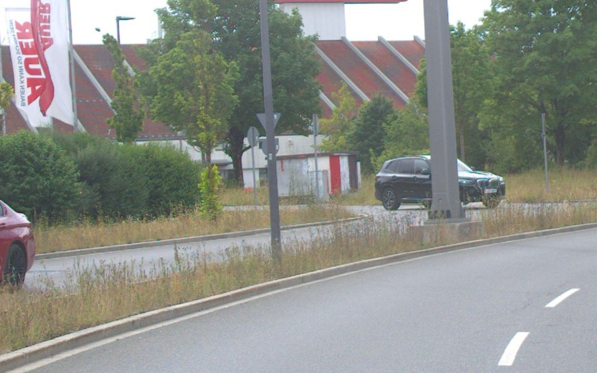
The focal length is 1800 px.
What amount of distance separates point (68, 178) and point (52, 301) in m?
28.3

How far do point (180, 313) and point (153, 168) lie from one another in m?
33.4

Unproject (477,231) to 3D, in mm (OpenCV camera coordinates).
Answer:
(3433, 867, 34562)

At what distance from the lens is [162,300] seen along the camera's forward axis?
19653mm

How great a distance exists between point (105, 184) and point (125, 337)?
33.1m

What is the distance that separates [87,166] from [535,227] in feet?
49.3

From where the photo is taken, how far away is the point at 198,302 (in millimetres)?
20093

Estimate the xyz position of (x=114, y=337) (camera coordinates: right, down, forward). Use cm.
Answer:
(-167, 136, 1636)

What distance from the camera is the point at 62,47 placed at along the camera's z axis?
5544 cm

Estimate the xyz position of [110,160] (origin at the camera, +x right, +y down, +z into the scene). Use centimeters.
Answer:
(-518, -71, 4964)

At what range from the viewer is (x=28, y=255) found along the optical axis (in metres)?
24.4

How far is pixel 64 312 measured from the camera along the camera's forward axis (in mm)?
17531

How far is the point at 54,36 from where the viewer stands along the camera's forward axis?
59.7 metres

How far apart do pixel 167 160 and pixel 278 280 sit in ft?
96.4

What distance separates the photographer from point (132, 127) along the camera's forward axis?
191 ft

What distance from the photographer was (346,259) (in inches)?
1087

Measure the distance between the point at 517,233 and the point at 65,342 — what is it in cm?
2075

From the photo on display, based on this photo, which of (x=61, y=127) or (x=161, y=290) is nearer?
(x=161, y=290)

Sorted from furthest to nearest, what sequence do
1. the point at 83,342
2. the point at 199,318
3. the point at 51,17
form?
the point at 51,17
the point at 199,318
the point at 83,342

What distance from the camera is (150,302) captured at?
19886 millimetres

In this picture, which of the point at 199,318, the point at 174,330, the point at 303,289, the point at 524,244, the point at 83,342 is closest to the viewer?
the point at 83,342

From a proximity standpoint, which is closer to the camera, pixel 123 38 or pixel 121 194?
pixel 121 194

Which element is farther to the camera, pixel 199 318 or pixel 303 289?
pixel 303 289
